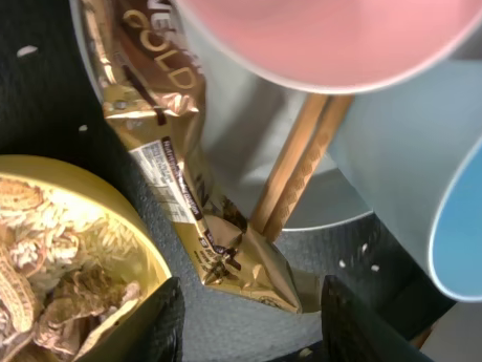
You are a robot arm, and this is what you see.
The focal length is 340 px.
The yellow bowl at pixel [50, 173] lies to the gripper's left.
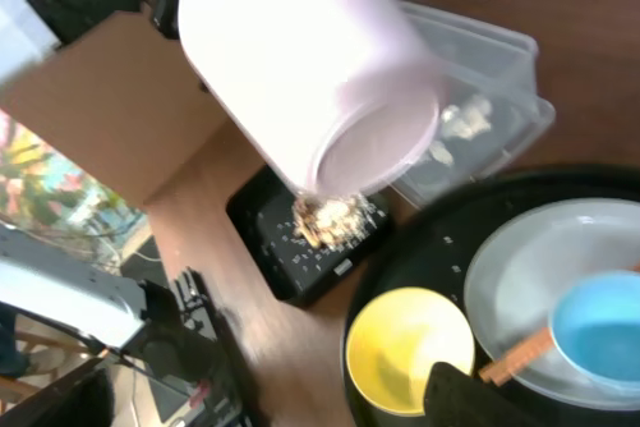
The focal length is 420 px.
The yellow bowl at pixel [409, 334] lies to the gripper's right.
